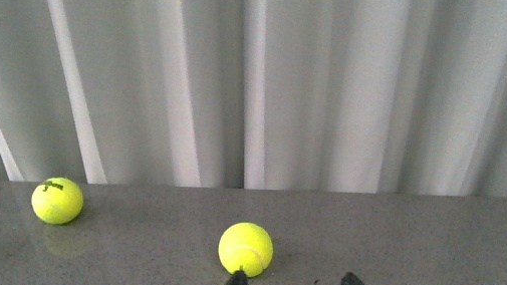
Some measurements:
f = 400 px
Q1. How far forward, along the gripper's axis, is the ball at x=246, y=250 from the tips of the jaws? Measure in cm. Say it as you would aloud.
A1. thirty centimetres

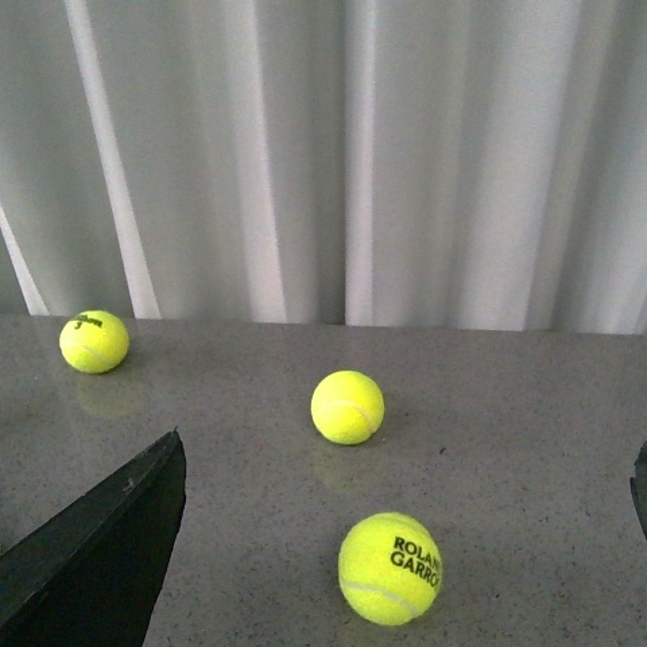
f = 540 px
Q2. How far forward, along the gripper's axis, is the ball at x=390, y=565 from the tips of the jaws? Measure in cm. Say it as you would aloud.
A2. fourteen centimetres

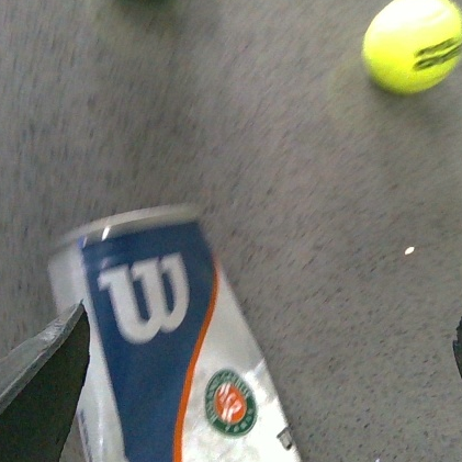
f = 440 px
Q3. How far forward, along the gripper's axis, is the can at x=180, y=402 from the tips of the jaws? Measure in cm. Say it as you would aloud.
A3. four centimetres

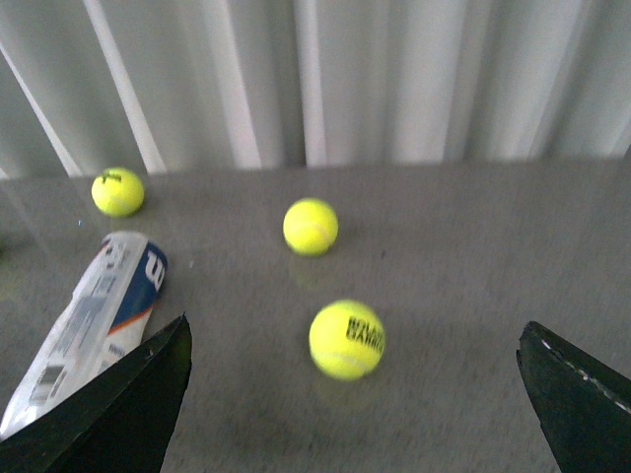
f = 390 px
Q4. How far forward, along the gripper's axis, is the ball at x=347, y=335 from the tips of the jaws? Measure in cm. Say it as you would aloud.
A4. seventeen centimetres

